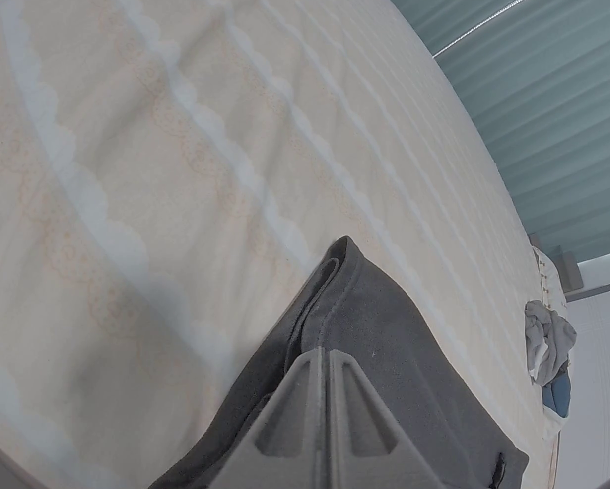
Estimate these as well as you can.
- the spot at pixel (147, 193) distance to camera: 10.7 cm
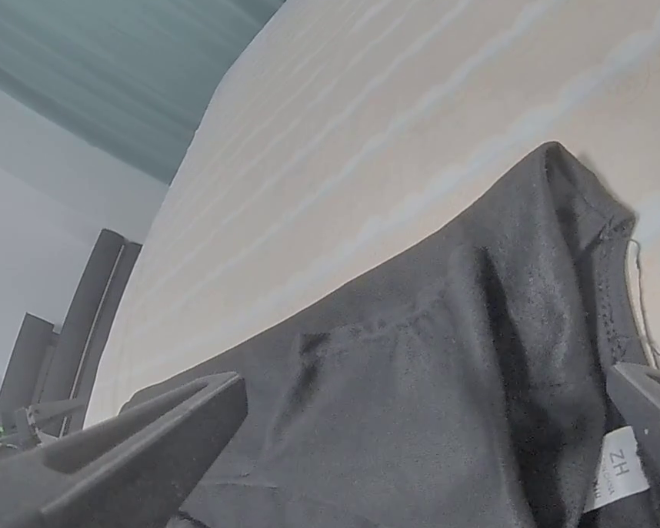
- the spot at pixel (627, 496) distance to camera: 8.8 cm
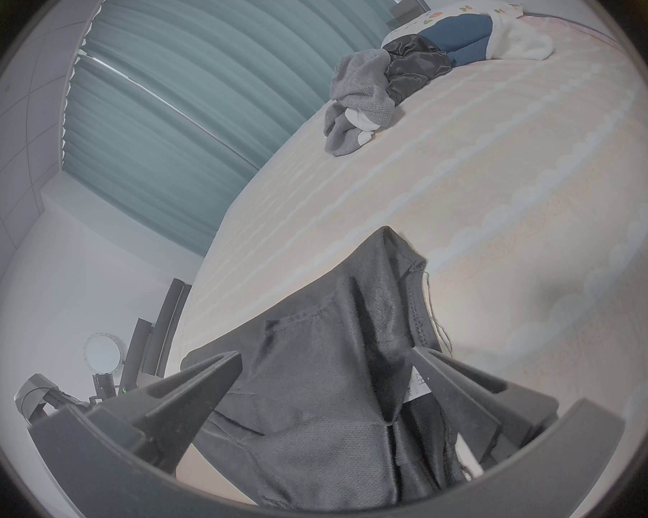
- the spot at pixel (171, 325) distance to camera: 167.8 cm
